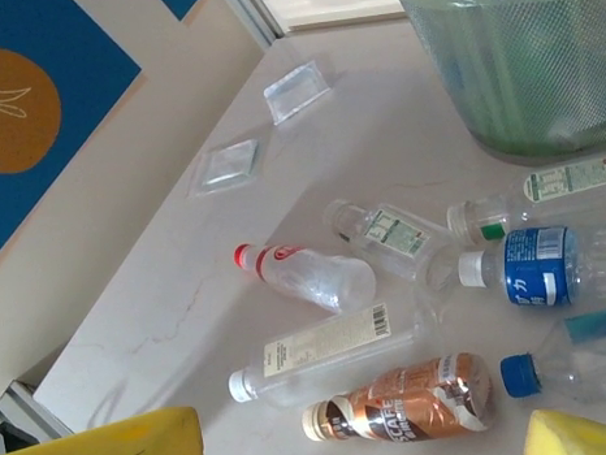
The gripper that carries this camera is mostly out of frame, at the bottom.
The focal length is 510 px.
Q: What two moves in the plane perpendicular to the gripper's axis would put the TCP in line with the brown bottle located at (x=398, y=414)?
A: Right: 28 millimetres, down: 209 millimetres
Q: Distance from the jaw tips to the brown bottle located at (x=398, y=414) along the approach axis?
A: 218 millimetres
